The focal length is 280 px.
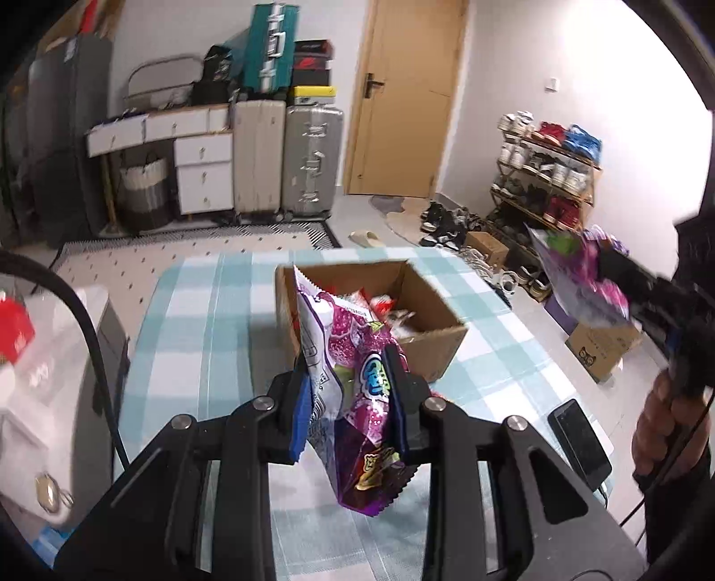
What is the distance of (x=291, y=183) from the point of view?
1.93 meters

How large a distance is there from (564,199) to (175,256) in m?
2.71

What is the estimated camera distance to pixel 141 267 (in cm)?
136.3

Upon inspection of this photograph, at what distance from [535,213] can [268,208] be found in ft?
6.81

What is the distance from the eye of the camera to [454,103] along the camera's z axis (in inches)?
96.65

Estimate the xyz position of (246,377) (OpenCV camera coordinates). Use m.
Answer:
(-0.163, 0.153, 0.386)

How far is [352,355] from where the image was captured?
11.0cm

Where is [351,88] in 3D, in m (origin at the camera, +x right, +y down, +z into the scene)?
(0.001, -1.788, 2.119)

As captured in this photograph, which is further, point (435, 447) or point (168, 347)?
point (168, 347)

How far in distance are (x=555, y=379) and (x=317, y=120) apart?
193.7cm

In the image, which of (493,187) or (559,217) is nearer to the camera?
(559,217)

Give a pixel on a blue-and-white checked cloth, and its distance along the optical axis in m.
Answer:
(201, 340), 0.425 m

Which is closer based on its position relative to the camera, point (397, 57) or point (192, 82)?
point (192, 82)

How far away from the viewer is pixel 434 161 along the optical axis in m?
2.84

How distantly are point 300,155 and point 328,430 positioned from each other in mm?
2001

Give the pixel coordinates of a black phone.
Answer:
(579, 443)

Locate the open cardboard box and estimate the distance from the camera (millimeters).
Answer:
(428, 353), 344 millimeters

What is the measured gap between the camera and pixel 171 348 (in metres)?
0.39

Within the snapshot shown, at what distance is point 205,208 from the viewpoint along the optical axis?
184.5cm

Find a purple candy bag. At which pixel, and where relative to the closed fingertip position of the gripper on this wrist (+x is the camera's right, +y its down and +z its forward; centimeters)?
[352, 384], offset (0.1, 0.6, -2.9)

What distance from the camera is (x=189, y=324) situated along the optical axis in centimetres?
44.8
